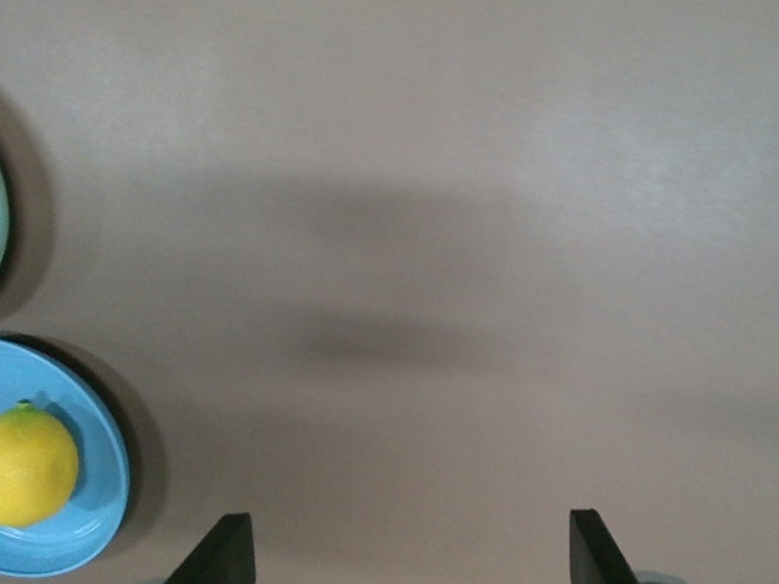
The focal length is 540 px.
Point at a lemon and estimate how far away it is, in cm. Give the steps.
Pixel: (32, 466)
Opposite edges: (39, 409), (39, 522)
Apparent size = 522 - 409 = 113 px
True size: about 8.0 cm
Distance from the camera = focal length * true size / apparent size = 540 * 8.0 / 113 = 38.2 cm
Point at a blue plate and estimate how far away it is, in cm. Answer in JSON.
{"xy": [96, 460], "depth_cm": 40.7}
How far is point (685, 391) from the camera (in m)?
0.362
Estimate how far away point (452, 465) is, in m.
0.392
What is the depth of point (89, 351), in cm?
40.1
